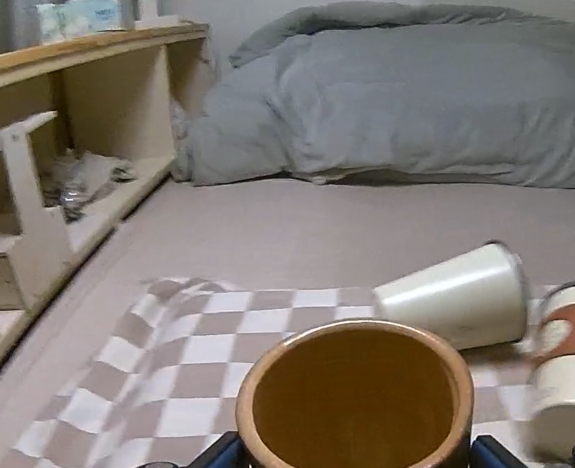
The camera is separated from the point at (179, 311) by nineteen inches.
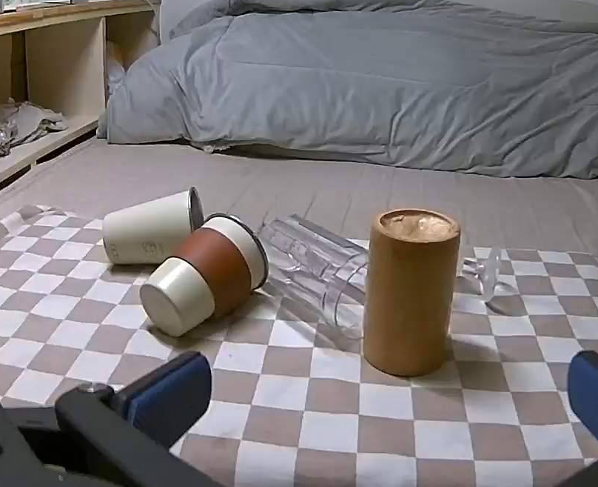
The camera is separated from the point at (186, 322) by eighteen inches.
